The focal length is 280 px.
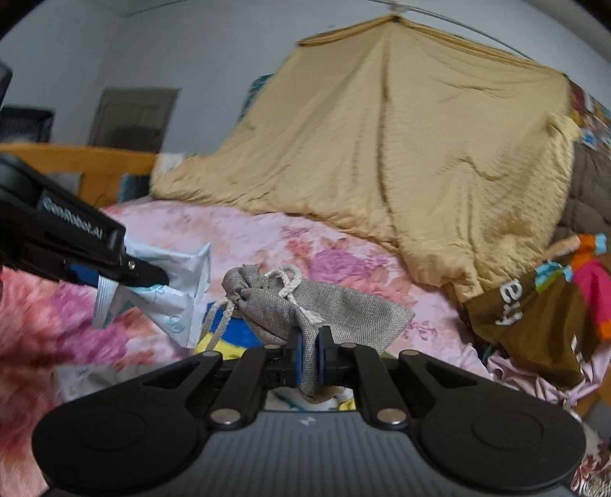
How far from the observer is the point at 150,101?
4.337 ft

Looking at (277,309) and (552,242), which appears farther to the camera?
(552,242)

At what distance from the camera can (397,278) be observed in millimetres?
633

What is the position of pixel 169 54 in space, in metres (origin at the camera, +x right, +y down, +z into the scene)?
(-0.859, -1.303, 1.223)

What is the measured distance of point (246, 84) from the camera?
1.15 m

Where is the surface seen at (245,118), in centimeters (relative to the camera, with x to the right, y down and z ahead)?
(-25.5, -59.4, 101.6)

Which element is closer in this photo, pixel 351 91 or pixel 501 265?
pixel 501 265

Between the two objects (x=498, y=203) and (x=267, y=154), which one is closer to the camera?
(x=498, y=203)

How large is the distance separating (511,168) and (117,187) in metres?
1.11

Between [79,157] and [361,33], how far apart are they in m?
1.19

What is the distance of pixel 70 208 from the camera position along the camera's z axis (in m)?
0.09

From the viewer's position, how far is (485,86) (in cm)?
81.2

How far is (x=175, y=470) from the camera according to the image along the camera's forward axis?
0.04m

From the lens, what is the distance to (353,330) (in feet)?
0.54

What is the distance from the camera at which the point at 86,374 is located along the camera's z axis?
178 millimetres

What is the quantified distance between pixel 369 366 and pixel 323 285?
11.0 cm

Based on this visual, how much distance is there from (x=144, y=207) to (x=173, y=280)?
41.2 cm
